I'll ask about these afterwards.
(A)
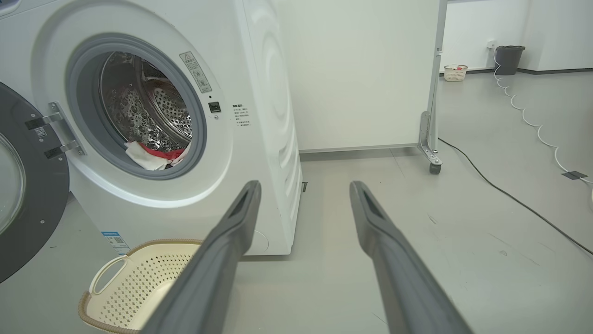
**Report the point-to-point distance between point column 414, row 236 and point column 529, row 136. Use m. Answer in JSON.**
{"answer_m": 1.019}

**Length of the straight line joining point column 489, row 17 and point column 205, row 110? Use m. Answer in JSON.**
{"answer_m": 3.144}

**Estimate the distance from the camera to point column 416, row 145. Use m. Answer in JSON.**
{"answer_m": 1.057}

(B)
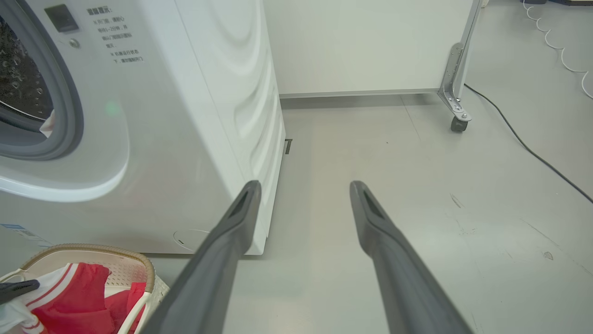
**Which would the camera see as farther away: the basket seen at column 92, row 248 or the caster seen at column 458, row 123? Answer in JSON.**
{"answer": "caster"}

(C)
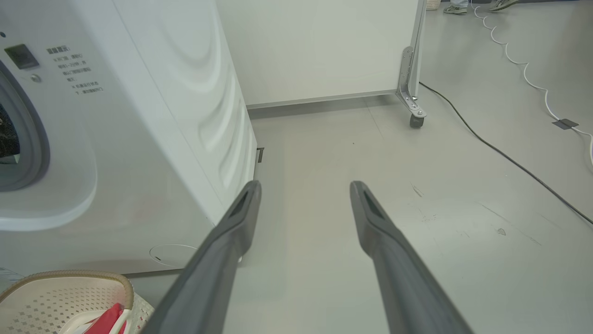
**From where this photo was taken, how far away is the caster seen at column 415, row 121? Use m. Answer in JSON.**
{"answer_m": 0.769}

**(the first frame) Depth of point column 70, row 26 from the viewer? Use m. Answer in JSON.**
{"answer_m": 0.390}

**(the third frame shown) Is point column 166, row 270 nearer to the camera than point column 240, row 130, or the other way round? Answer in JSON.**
{"answer": "point column 166, row 270"}

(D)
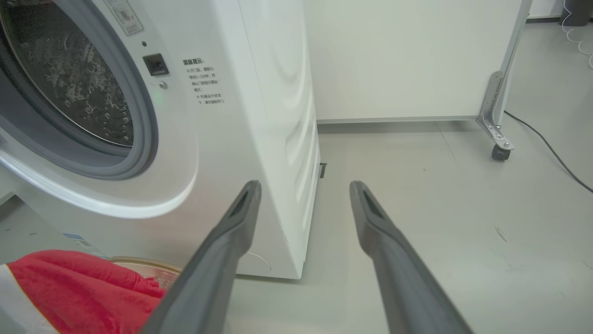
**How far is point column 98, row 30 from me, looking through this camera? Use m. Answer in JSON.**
{"answer_m": 0.210}

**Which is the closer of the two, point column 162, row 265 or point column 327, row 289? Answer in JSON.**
{"answer": "point column 162, row 265"}

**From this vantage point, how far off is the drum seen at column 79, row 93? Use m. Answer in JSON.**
{"answer_m": 0.395}

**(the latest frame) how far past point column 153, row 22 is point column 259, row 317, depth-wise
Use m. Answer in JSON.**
{"answer_m": 0.248}

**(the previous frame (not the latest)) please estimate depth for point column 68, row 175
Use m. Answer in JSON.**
{"answer_m": 0.292}

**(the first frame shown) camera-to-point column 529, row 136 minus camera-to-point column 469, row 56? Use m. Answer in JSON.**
{"answer_m": -1.343}

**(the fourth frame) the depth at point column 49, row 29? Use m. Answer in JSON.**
{"answer_m": 0.327}

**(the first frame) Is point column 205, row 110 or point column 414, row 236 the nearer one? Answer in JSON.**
{"answer": "point column 205, row 110"}

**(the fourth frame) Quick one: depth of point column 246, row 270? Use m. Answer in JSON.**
{"answer_m": 0.461}

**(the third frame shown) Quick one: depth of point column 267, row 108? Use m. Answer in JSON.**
{"answer_m": 0.978}

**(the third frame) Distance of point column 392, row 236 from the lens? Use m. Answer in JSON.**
{"answer_m": 0.074}

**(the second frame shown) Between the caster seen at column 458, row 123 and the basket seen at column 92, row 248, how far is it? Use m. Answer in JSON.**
{"answer_m": 0.950}

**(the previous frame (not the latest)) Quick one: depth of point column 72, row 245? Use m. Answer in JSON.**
{"answer_m": 0.374}

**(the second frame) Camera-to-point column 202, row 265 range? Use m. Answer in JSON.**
{"answer_m": 0.062}

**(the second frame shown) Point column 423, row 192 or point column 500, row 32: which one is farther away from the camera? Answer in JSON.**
{"answer": "point column 500, row 32"}

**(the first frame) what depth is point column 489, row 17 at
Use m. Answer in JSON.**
{"answer_m": 2.226}

